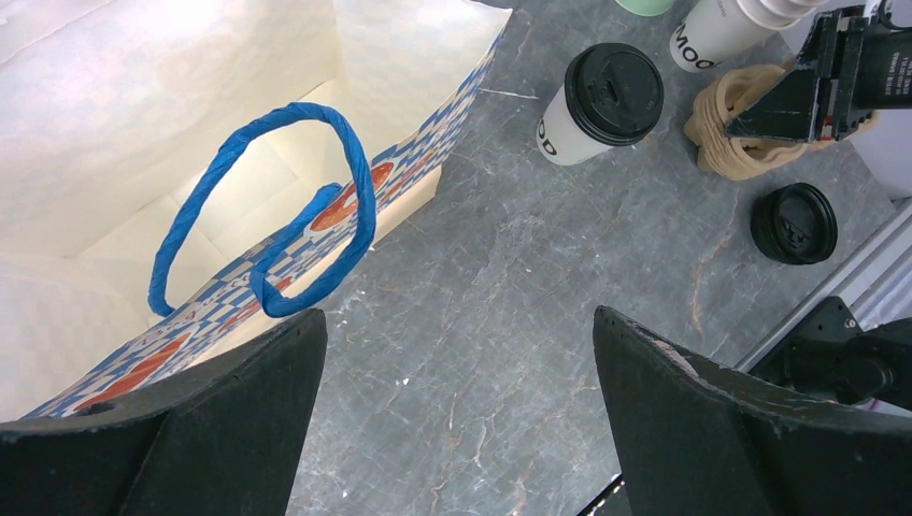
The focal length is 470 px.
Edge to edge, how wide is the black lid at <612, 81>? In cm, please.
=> 8.6 centimeters
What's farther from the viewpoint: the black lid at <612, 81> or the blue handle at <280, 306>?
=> the black lid
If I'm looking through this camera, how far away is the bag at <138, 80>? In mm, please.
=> 251 millimeters
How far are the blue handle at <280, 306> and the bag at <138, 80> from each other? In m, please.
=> 0.212 meters
